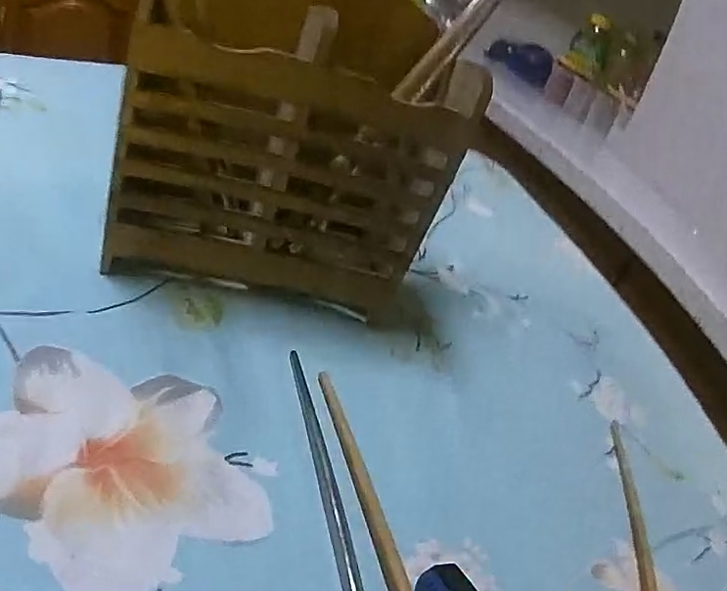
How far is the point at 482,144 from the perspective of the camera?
31.91 inches

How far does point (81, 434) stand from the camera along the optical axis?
0.586ft

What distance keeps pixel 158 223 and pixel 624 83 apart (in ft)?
3.958

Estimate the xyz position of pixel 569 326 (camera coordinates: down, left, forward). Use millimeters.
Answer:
(16, -147, 409)

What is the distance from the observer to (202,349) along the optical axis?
9.31 inches

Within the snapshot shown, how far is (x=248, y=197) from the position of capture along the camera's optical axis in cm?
25.1

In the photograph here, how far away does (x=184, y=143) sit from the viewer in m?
0.230

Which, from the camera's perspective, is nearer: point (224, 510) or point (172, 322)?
point (224, 510)

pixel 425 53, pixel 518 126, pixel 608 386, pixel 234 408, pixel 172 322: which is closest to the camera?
pixel 234 408

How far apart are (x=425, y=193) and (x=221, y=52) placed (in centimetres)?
10.6

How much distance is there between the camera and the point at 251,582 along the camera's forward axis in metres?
0.164

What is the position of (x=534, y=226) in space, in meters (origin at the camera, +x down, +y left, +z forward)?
(-0.068, -0.164, 0.555)

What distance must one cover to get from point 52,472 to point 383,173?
0.581 ft

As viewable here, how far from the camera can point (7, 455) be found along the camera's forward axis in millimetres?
159

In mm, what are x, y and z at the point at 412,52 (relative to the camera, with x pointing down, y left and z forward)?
(-121, -31, 287)

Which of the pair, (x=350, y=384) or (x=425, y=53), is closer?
(x=350, y=384)

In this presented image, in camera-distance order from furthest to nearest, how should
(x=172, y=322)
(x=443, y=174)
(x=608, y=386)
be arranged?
1. (x=608, y=386)
2. (x=443, y=174)
3. (x=172, y=322)

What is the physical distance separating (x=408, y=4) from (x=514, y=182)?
15.82 inches

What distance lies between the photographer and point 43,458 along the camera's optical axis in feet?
0.541

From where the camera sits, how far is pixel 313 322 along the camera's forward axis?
0.284 meters

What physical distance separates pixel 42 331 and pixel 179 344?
0.181 ft

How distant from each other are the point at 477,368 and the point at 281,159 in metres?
0.146

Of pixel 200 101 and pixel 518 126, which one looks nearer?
pixel 200 101
